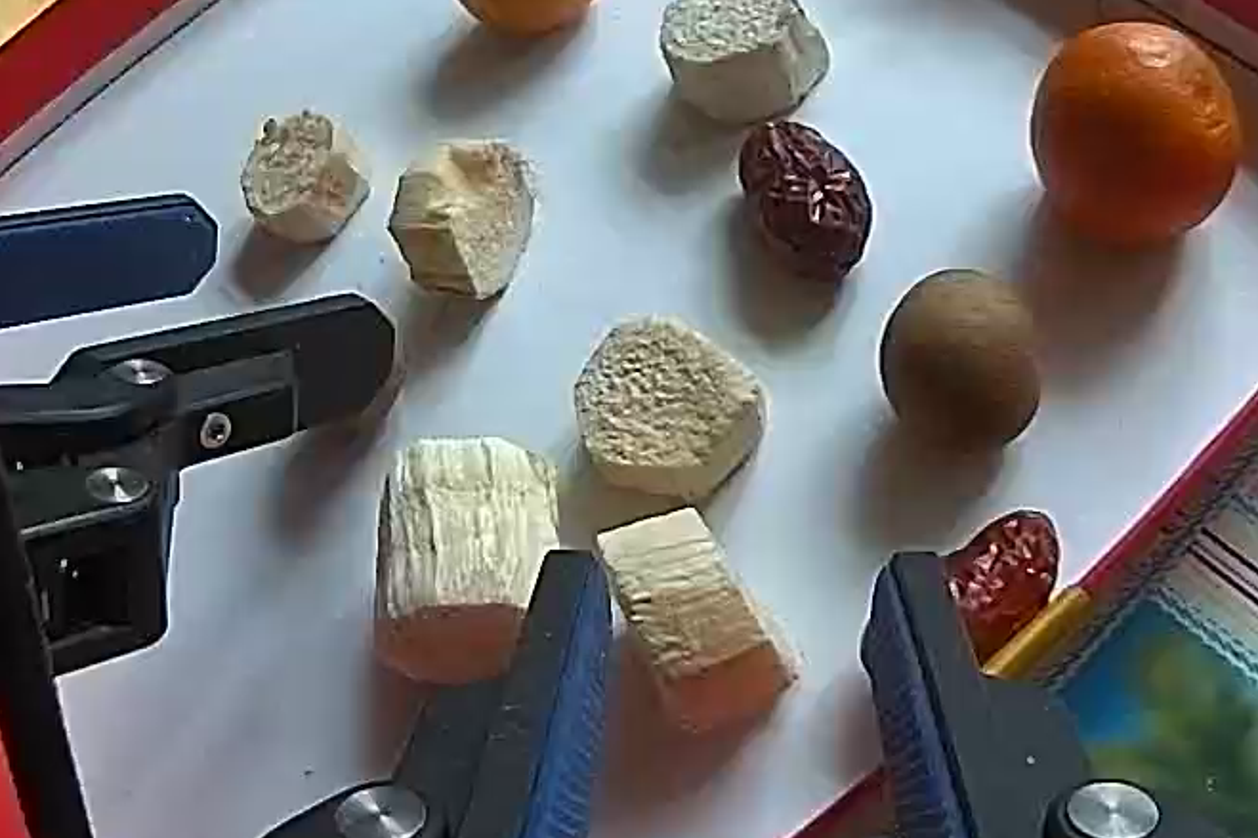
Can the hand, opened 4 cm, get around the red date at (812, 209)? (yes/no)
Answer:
Yes.
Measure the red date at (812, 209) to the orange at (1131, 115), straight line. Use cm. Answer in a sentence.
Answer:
A string stretched from the red date at (812, 209) to the orange at (1131, 115) would measure 5.2 cm.
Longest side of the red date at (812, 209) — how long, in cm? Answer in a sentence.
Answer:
The physical length of the red date at (812, 209) comes to roughly 2.8 cm.
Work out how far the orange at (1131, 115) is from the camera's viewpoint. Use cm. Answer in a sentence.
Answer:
The camera sees the orange at (1131, 115) at a depth of 16.7 cm.
